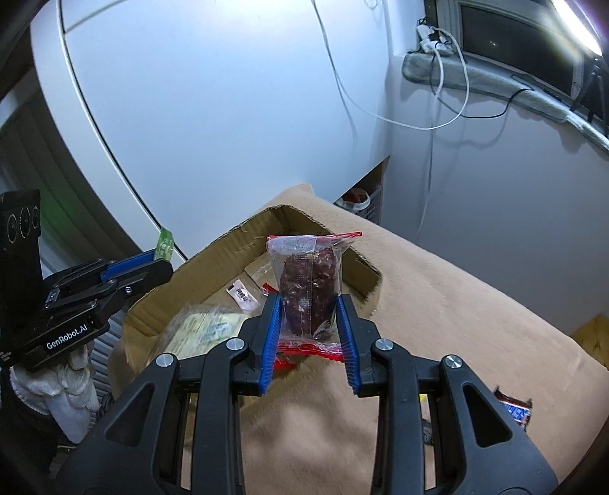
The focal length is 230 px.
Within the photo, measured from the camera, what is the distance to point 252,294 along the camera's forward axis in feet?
0.90

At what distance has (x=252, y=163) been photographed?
34.2 centimetres

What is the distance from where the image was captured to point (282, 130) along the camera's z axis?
352 millimetres

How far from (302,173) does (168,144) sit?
0.26 m

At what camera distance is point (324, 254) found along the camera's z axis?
0.11m

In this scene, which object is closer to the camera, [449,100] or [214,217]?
[214,217]

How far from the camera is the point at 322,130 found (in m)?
0.42

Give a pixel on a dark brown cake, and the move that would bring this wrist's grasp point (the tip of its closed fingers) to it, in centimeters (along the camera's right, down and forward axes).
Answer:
(308, 289), offset (0.0, -1.3, -1.8)

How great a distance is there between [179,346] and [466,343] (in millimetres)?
285

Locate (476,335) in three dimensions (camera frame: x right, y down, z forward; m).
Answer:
(0.186, 0.104, 0.192)

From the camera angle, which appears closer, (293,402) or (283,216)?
(293,402)

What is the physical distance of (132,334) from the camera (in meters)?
0.21

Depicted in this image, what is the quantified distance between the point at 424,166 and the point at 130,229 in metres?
0.70

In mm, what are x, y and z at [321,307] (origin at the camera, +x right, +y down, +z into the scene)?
(7, 33, 111)

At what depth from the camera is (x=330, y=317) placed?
0.11m

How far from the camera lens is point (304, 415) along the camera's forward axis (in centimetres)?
17.9

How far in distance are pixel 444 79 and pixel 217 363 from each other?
0.62 meters

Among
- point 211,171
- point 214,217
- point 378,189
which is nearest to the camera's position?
point 211,171

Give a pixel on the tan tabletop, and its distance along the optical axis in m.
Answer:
[457, 305], 0.221 m
